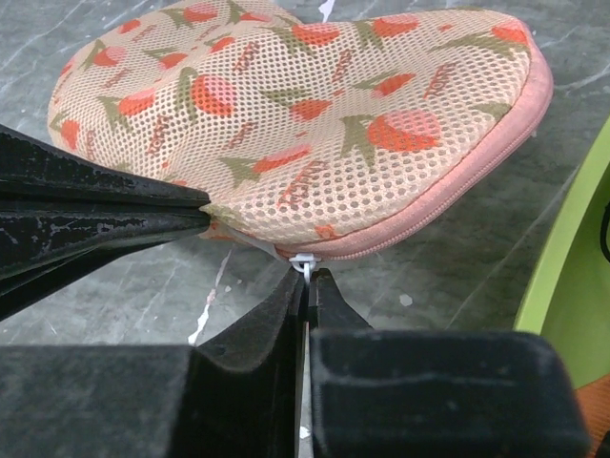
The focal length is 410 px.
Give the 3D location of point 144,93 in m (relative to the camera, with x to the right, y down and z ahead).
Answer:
(-0.076, -0.064, 0.200)

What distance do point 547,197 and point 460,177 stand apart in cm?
14.9

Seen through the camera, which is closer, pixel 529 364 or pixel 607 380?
pixel 529 364

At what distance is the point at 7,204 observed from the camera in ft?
0.289

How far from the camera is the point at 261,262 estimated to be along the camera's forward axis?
0.876 feet

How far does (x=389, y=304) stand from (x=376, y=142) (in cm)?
13.0

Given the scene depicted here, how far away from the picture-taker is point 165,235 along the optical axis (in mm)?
125

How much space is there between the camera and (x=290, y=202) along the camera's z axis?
130 millimetres

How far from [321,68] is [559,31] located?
0.179 metres

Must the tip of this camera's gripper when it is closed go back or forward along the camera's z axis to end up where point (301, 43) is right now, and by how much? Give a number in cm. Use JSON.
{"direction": "forward", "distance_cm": 6.5}

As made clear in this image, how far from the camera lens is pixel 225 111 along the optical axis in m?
0.196

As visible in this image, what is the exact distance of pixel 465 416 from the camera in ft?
0.097

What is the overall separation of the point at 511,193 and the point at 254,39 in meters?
0.172

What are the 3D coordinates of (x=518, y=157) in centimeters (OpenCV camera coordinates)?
(13.1, -4.4, 24.6)

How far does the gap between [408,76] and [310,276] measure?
0.308ft

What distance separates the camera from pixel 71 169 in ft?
0.320

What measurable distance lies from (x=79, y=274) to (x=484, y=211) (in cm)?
21.0

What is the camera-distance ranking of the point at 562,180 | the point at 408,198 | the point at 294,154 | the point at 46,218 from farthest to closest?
the point at 562,180
the point at 294,154
the point at 408,198
the point at 46,218

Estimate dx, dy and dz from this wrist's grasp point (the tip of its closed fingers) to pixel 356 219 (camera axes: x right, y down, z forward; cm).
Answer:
(1.3, -2.1, -2.6)

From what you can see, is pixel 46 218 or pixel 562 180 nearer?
pixel 46 218

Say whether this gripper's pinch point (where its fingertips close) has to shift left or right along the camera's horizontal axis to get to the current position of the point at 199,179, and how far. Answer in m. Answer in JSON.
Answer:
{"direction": "left", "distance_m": 0.042}

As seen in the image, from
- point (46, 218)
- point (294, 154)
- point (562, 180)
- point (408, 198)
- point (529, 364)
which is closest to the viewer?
point (529, 364)

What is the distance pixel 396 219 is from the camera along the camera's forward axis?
4.78 inches

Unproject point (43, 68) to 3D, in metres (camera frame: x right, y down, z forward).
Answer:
(-0.227, -0.139, 0.367)

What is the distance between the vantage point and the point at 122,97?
0.204 meters

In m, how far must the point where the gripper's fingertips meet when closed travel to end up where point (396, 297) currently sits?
0.107

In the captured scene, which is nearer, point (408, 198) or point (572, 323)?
point (408, 198)
